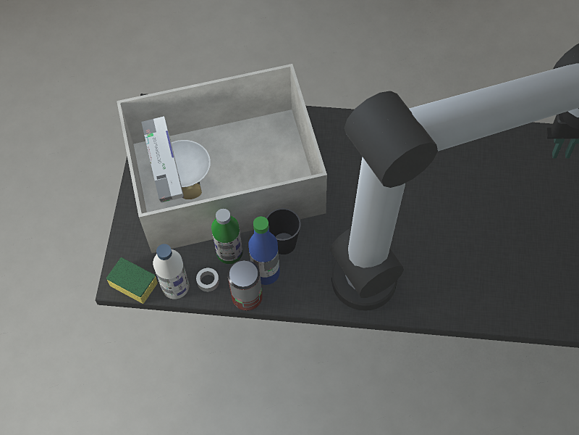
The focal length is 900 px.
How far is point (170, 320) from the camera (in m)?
2.659
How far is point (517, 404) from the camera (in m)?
2.517
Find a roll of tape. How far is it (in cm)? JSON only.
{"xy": [204, 273], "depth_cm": 196.4}
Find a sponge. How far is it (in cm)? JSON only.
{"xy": [132, 280], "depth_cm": 192.8}
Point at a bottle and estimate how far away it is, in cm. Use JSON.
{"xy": [226, 237], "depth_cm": 187.7}
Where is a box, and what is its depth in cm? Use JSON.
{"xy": [162, 159], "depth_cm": 195.9}
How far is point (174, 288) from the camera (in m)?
1.899
